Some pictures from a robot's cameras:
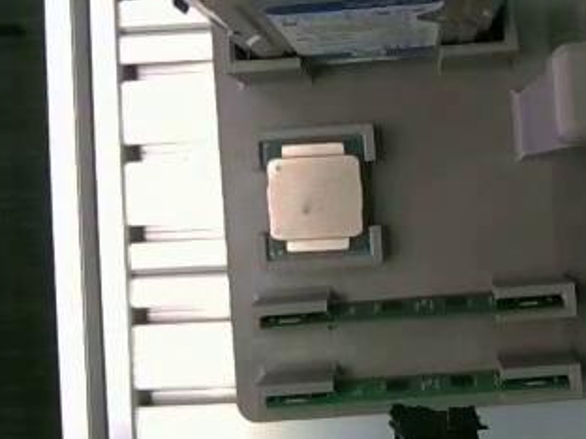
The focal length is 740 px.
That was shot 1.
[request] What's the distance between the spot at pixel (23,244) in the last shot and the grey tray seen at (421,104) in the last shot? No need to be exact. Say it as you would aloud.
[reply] One hundred seven centimetres.
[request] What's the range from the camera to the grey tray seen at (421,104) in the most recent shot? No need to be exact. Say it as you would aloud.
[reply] Thirty-four centimetres.
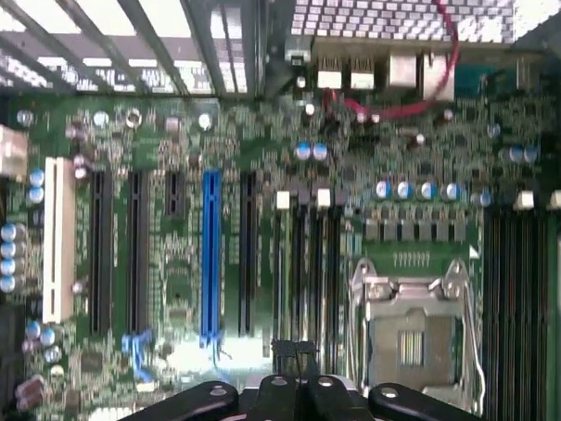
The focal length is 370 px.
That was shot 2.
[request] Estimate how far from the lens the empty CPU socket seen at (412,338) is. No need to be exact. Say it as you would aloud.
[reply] Twenty-one centimetres.
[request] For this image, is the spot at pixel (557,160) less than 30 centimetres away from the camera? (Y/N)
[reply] Y.
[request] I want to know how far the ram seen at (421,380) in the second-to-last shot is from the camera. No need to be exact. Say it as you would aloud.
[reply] Thirty-five centimetres.
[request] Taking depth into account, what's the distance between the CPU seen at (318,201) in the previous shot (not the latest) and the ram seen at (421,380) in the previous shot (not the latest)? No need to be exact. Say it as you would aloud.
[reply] Ten centimetres.
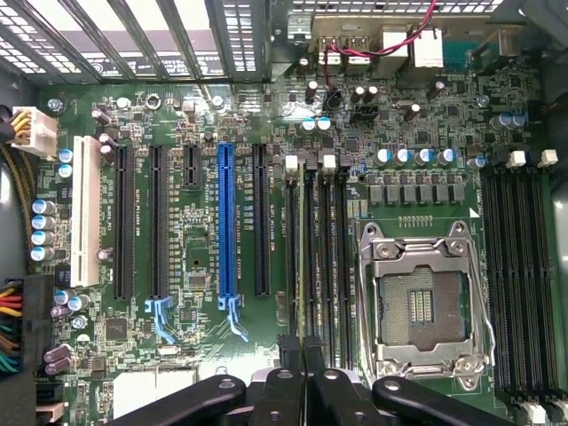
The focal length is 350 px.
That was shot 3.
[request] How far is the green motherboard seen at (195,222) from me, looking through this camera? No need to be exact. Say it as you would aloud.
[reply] Twenty-one centimetres.
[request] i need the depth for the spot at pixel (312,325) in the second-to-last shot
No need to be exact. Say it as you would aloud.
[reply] Twenty-one centimetres.
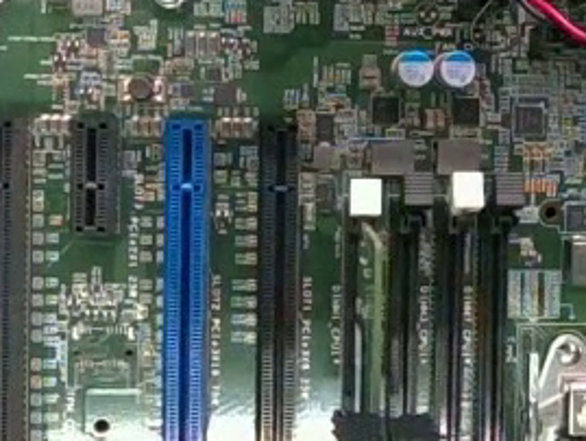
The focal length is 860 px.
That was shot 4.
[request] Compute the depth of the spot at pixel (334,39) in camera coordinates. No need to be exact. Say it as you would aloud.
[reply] Nineteen centimetres.
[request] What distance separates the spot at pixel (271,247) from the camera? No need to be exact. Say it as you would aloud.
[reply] Twenty centimetres.
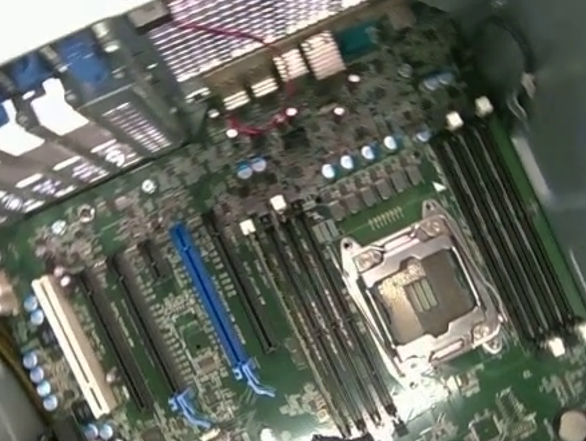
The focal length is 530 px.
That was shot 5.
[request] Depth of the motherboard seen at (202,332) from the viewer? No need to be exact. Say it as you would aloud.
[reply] Thirty-one centimetres.
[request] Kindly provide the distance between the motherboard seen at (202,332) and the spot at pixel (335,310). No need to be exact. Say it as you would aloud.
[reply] Eight centimetres.
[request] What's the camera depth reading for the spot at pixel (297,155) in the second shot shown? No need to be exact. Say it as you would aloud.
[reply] Twenty centimetres.
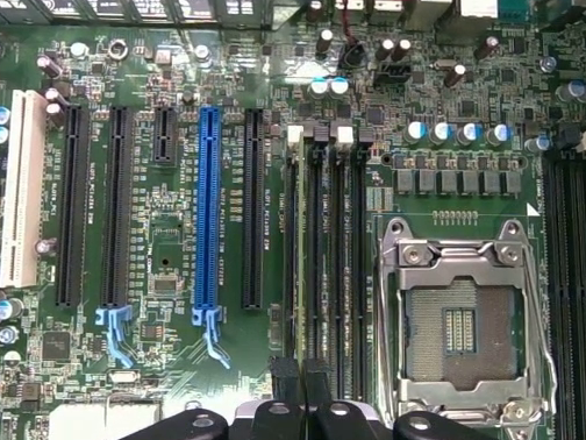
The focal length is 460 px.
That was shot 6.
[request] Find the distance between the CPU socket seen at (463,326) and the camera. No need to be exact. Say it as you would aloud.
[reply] Twenty-one centimetres.
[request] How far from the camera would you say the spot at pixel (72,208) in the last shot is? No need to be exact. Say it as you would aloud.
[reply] Twenty centimetres.
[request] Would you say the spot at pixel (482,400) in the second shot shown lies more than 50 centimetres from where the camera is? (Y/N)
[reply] N.
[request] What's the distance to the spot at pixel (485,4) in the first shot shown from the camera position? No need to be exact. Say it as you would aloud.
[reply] Twenty-five centimetres.
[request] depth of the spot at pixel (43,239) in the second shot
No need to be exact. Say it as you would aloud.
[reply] Twenty centimetres.
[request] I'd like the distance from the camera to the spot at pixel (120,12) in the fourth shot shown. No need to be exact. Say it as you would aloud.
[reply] Nineteen centimetres.
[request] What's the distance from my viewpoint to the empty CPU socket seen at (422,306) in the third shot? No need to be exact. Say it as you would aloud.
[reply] Twenty-one centimetres.
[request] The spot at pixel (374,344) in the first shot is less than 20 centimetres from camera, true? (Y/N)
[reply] N.
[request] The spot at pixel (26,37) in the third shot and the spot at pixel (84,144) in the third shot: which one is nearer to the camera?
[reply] The spot at pixel (26,37) in the third shot.
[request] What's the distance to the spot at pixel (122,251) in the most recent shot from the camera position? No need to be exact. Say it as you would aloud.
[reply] Twenty-one centimetres.
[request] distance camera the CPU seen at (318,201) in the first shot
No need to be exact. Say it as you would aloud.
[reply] Thirty-four centimetres.
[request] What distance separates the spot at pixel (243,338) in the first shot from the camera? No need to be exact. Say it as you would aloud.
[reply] Thirty-seven centimetres.
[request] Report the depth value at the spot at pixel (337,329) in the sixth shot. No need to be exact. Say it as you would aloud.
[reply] Twenty-one centimetres.
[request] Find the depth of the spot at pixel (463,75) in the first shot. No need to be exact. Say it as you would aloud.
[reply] Thirty-four centimetres.
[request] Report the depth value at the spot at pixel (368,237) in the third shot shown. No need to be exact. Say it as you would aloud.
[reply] Twenty-one centimetres.
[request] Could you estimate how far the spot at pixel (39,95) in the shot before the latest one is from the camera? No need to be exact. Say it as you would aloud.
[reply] Twenty-two centimetres.
